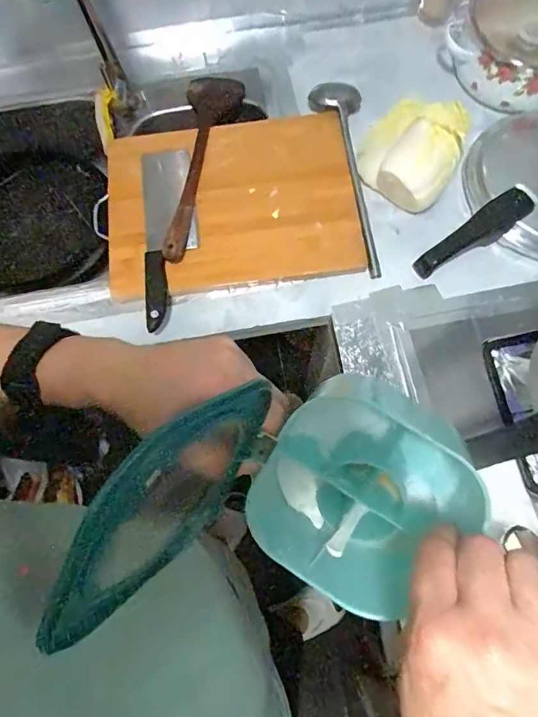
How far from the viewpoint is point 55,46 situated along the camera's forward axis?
0.70 meters

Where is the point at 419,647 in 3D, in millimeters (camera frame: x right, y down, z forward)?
(66, 127, 203)

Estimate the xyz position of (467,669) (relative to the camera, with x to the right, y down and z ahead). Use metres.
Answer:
(0.082, 0.128, 0.192)

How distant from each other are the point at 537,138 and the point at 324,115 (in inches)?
14.08

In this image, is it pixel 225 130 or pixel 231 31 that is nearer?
pixel 225 130

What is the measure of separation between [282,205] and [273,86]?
0.37 m

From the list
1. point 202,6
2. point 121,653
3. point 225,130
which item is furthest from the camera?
point 202,6

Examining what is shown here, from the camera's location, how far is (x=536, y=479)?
57.8 centimetres

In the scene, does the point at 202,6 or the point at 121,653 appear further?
the point at 202,6

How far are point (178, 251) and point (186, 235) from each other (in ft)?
0.09

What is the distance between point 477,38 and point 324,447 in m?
0.70

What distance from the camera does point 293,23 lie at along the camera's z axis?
783 millimetres

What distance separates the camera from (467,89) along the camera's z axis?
27.63 inches

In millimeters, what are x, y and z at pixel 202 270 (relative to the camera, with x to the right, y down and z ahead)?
(-97, -131, 647)

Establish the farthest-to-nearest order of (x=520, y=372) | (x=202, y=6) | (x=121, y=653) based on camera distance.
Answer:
(x=202, y=6)
(x=520, y=372)
(x=121, y=653)

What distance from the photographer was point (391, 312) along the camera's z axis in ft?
2.14

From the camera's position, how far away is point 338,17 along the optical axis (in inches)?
30.48

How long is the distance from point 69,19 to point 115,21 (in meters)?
0.13

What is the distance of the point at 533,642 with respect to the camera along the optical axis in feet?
0.63

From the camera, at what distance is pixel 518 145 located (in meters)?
0.74

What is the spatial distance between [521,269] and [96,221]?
2.103 feet

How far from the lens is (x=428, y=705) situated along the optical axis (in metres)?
0.20
